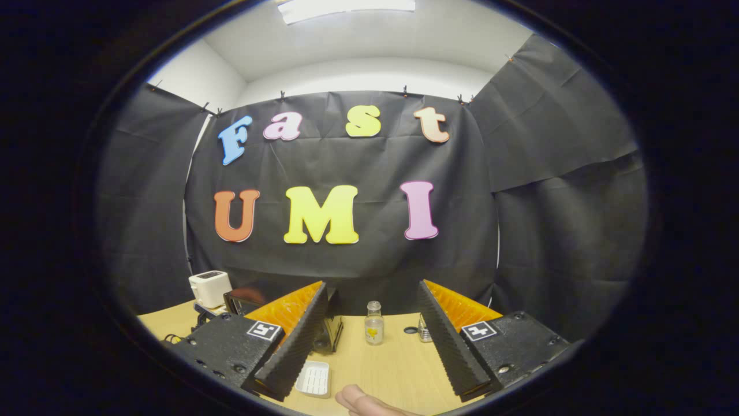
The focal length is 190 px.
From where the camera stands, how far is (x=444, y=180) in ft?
2.954

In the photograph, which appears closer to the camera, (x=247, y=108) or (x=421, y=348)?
(x=421, y=348)

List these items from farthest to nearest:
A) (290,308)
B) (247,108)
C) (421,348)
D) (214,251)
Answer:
(247,108) → (214,251) → (421,348) → (290,308)

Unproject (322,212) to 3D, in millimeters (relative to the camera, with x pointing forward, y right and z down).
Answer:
(864, -228, 1)

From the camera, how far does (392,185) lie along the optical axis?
0.903 m

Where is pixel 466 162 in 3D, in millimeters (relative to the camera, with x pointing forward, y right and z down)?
(926, 549, -324)

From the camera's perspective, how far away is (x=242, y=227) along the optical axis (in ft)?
2.616

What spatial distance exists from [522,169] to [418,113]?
0.690m

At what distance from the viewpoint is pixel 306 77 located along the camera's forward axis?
95.4 cm

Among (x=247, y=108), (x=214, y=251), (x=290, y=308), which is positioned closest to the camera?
(x=290, y=308)

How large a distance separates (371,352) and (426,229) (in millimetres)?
661

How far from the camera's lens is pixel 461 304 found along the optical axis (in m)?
0.098

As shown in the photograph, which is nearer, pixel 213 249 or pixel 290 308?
pixel 290 308

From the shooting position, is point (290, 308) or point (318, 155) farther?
point (318, 155)

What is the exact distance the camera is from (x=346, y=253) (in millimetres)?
838

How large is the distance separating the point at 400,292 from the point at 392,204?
1.627ft

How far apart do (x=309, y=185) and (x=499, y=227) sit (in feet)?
3.378

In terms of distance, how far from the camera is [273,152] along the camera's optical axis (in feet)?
2.809

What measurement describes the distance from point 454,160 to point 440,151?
3.94 inches

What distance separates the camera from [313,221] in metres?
0.854

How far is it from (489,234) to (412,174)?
0.567 m

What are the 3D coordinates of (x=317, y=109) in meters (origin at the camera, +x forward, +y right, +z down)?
(0.902, -0.311, -0.686)

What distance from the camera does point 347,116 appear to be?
91.6cm
